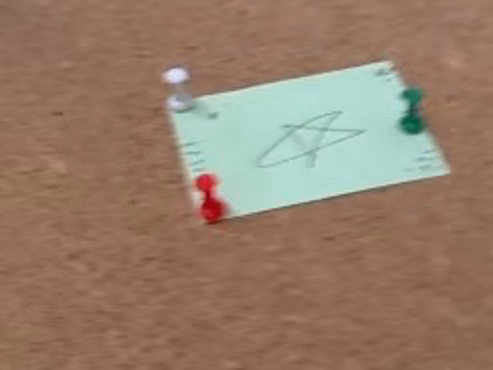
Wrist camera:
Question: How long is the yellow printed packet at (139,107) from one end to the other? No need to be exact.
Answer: No yellow printed packet in this image.

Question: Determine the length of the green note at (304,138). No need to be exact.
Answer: 76 mm.

